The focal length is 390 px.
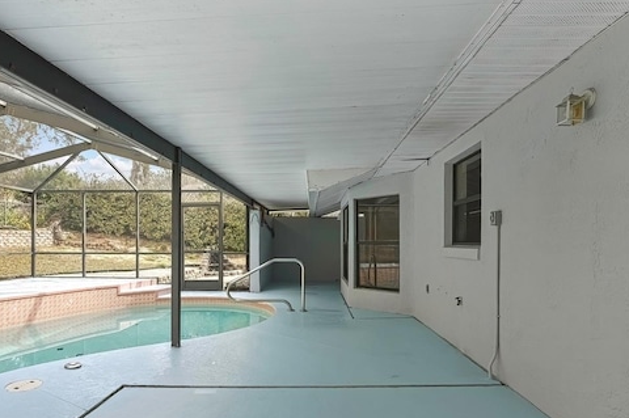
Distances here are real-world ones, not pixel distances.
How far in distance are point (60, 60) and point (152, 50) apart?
0.59 m

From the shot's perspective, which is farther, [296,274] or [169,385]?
[296,274]

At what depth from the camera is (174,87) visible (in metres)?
2.68

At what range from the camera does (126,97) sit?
2.86m

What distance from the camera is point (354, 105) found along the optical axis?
3.08 metres

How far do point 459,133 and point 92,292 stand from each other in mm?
8430

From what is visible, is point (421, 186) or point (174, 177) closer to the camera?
point (174, 177)

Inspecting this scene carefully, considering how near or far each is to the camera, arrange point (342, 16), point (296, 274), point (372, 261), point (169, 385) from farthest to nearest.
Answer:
point (296, 274) → point (372, 261) → point (169, 385) → point (342, 16)

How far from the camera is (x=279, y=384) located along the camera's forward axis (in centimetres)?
301

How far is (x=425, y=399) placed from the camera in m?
2.74

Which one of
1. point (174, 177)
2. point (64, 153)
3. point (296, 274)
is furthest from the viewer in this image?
point (296, 274)

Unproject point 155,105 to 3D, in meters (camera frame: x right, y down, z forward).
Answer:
(-1.22, -0.78, 3.02)

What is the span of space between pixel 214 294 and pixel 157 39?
7799mm

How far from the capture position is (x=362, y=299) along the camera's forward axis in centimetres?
681

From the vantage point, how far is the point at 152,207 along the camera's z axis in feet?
35.6

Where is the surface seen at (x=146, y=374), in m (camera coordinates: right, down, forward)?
(-1.43, 1.41, 3.25)

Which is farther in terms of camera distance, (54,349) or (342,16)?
(54,349)

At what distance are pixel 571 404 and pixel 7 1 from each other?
3.48 metres

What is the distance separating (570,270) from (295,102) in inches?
83.6

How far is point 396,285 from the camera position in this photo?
20.8 ft

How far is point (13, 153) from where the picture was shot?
8.94m

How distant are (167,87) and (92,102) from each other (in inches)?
21.8

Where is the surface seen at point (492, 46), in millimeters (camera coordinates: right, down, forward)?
(943, -860, 2143)
